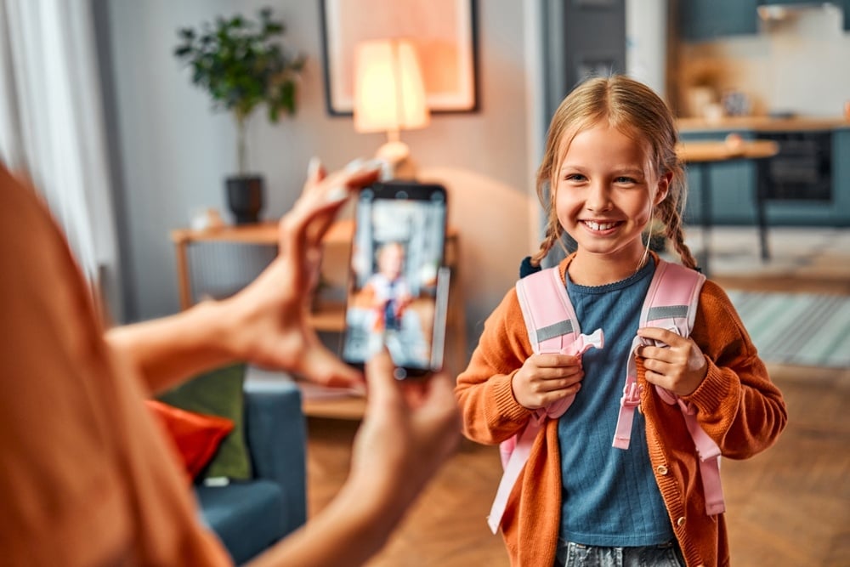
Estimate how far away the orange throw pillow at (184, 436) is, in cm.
235.0
